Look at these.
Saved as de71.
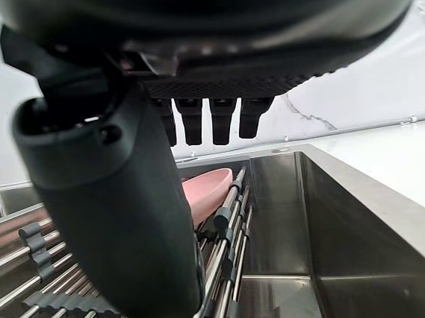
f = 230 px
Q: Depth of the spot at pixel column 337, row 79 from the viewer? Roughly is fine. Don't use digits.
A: Forty-three centimetres
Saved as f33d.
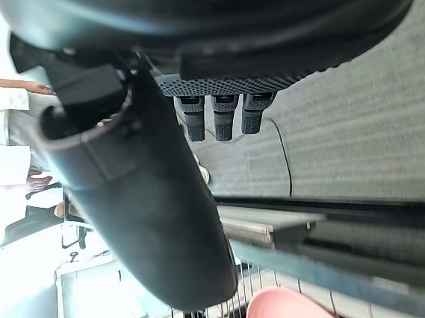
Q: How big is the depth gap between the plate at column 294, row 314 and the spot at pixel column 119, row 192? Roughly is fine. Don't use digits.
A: Twenty-five centimetres
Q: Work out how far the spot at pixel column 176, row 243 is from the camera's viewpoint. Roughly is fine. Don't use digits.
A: Seven centimetres
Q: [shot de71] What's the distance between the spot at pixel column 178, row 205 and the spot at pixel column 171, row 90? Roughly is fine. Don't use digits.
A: Four centimetres
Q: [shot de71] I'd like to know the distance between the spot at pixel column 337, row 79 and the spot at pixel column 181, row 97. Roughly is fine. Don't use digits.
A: Forty-five centimetres
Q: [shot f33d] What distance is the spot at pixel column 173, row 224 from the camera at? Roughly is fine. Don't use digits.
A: Seven centimetres
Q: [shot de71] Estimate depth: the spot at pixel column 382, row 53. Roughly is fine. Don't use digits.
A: Forty centimetres
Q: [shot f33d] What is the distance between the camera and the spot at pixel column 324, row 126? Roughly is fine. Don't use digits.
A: Seventy-three centimetres
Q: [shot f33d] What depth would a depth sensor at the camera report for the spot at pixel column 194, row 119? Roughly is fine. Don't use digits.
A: Fifteen centimetres
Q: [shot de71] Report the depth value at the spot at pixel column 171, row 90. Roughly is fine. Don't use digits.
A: Seven centimetres
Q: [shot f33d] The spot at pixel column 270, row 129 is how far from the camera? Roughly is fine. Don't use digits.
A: Eighty-nine centimetres
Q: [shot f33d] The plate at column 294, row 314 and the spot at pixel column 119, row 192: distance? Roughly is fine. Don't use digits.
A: Thirty-four centimetres
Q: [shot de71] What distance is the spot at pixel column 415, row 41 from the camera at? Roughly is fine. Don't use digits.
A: Thirty-nine centimetres
